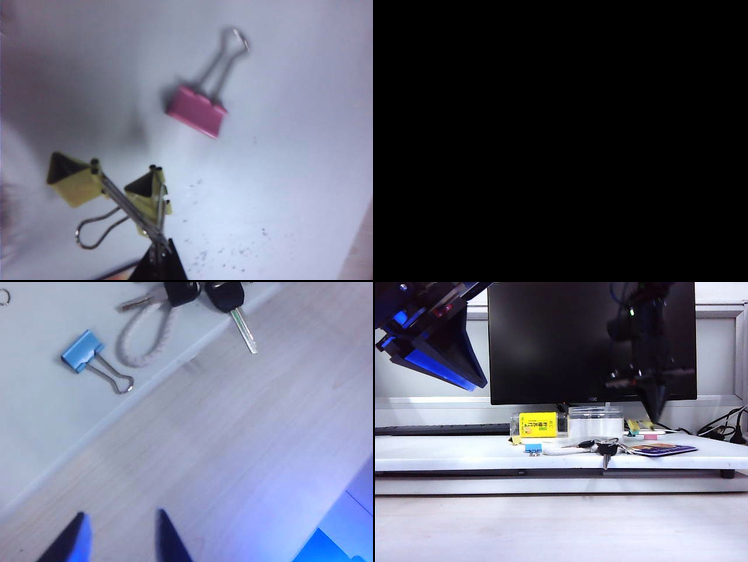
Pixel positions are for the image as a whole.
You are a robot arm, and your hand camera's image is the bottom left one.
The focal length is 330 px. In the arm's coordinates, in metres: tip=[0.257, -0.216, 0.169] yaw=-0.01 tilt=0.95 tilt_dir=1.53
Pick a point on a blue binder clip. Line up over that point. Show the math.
Blue binder clip: at (85, 353)
Where the gripper would land: (131, 535)
Error right in the picture ≈ -0.034 m
Error up in the picture ≈ 0.105 m
Picture right, in the arm's axes = (cos(yaw), sin(yaw)) = (cos(-0.01), sin(-0.01)) = (1.000, -0.010)
Picture up, in the arm's axes = (-sin(yaw), cos(yaw)) = (0.010, 1.000)
Move = error right × picture right + error up × picture up = -0.034 × (1.000, -0.010) + 0.105 × (0.010, 1.000) = (-0.033, 0.105) m
New position = tip + move = (0.257, -0.216) + (-0.033, 0.105) = (0.224, -0.111) m
Distance to move = √((-0.033)² + 0.105²) = 0.110 m
Lined up to begin with (within 0.02 m)? 0.110 ≥ 0.02, so no
